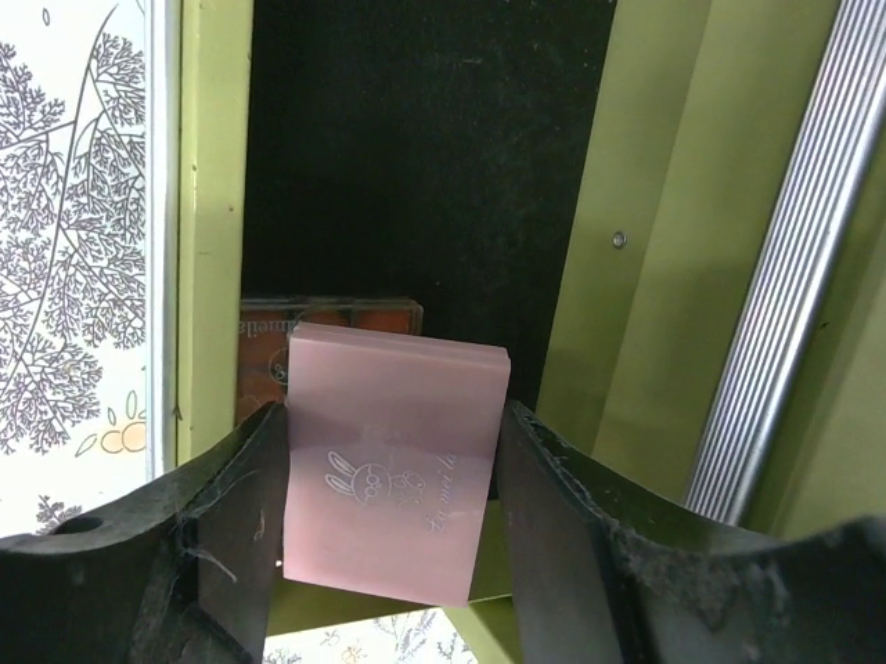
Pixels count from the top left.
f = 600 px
Prompt: Which side edge of the image, left or right, would the open green box at (212, 208) reach first if pushed sideways along the shortest route out?
Response: left

Prompt: To move the open green box at (212, 208) toward the frame edge it is already nearest, should the wrist yaw left or right?
Response: right

